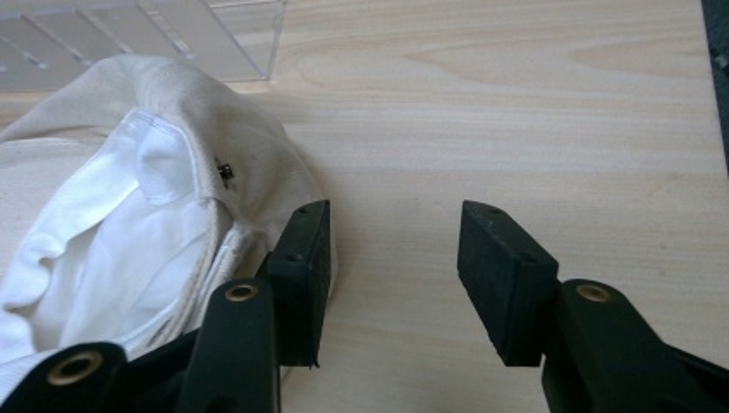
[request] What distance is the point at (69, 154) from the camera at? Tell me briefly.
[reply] 232 millimetres, roughly.
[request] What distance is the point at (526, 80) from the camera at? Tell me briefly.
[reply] 192 millimetres, roughly.
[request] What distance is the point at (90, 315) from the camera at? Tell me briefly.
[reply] 199 millimetres, roughly.
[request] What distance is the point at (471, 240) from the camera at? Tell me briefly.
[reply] 95 millimetres, roughly.
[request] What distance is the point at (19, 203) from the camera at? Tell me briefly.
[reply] 247 millimetres, roughly.
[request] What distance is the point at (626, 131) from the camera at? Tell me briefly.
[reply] 174 millimetres, roughly.
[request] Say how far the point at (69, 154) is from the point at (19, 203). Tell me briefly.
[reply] 57 millimetres or so.
